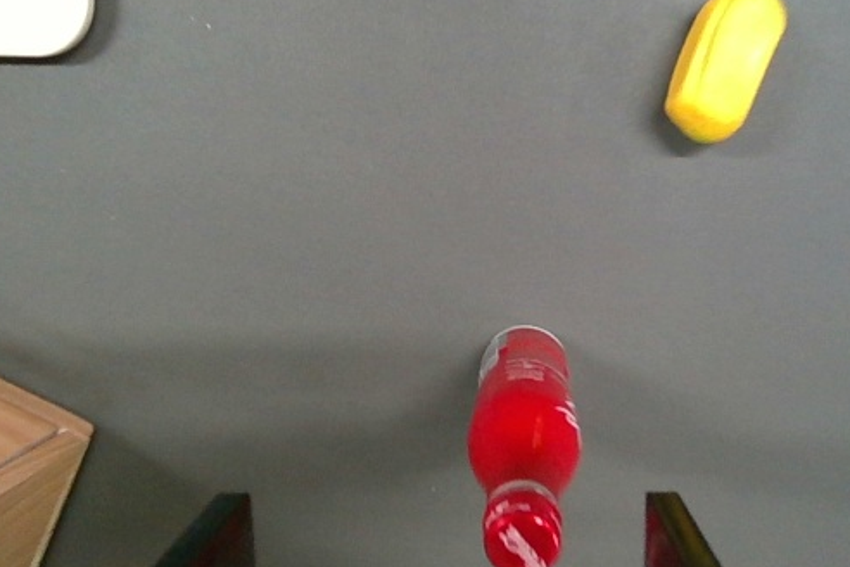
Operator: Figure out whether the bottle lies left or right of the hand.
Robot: Right
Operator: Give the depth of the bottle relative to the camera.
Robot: 25.7cm
